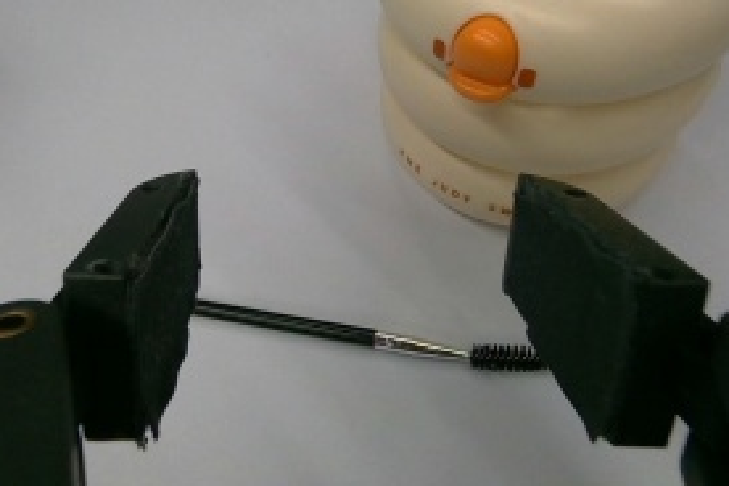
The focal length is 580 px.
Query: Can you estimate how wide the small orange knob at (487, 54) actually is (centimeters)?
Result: 1.5 cm
